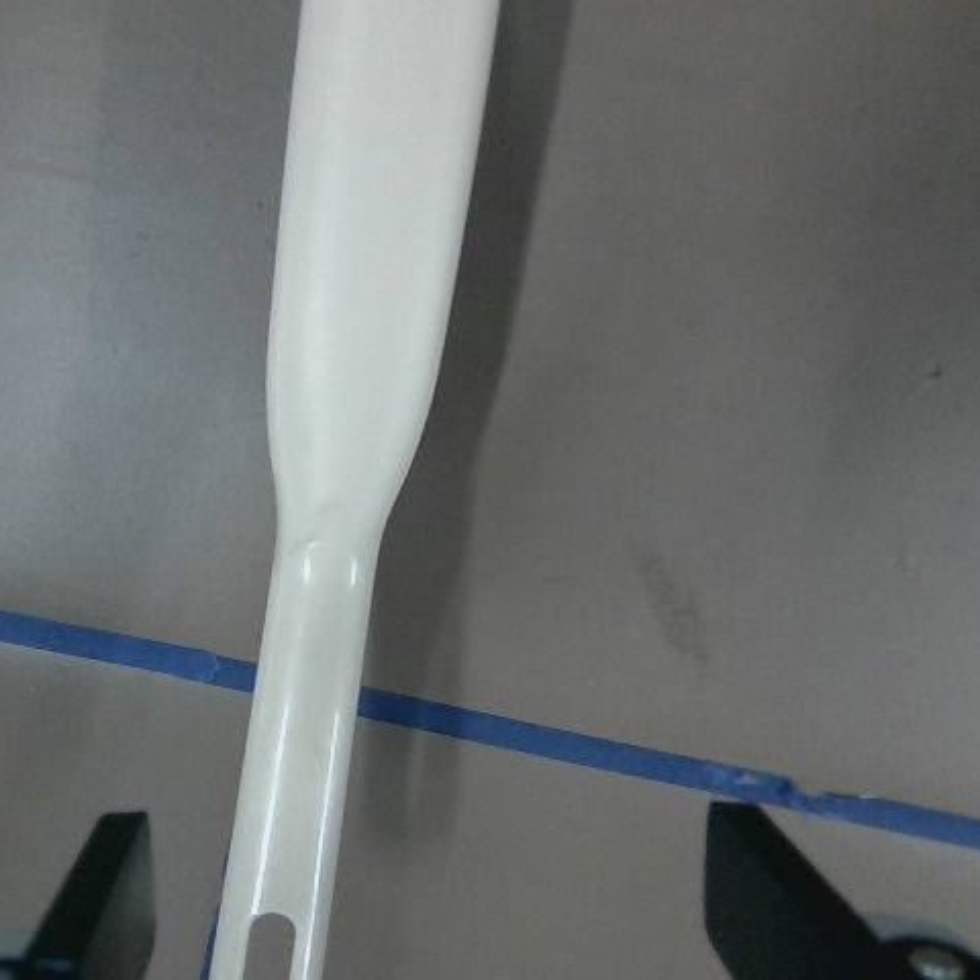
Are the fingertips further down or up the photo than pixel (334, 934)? up
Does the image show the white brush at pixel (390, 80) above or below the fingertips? above
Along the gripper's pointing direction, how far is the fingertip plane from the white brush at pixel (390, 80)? 3.1 cm
